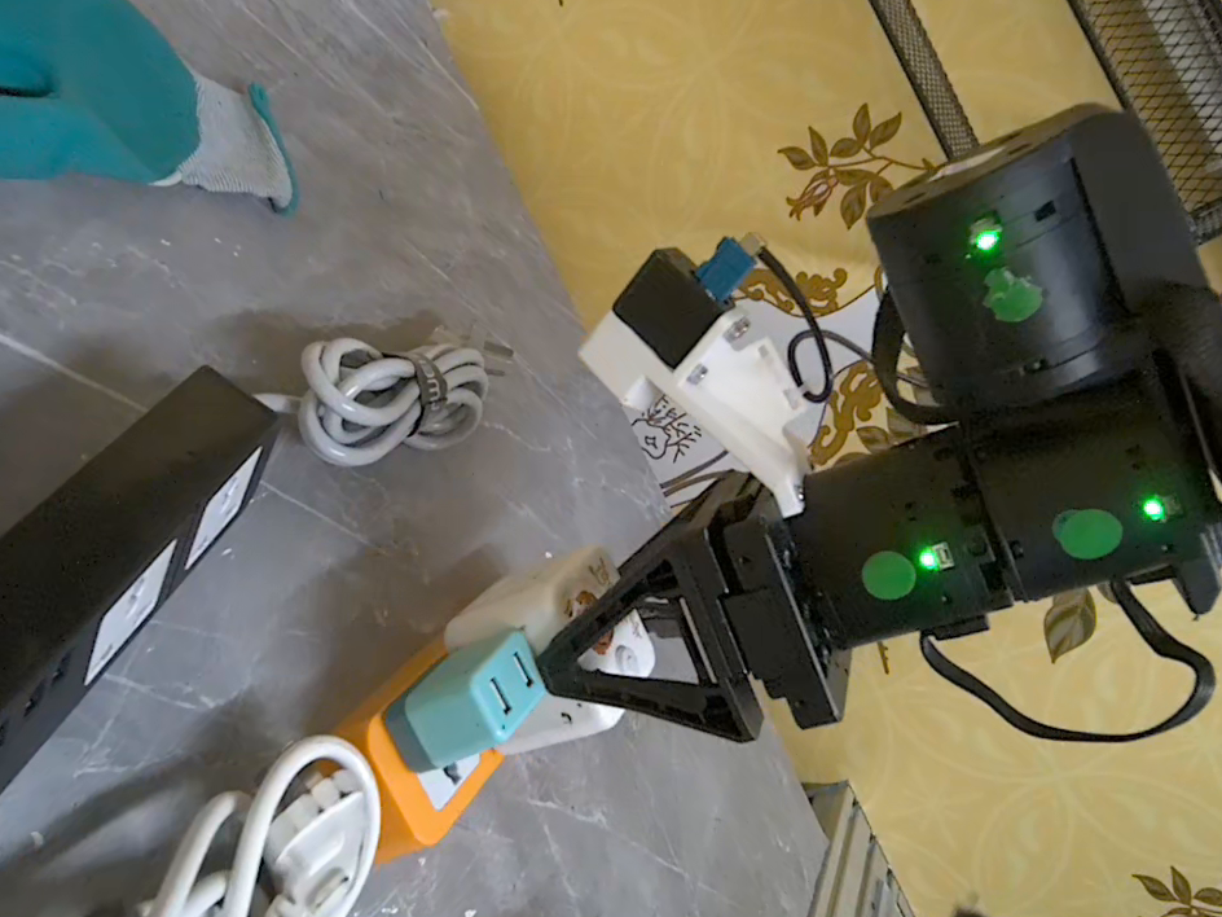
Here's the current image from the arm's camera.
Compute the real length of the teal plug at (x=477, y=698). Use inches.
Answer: 2.2 inches
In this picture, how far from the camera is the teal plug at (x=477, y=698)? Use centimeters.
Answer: 29.2 centimeters
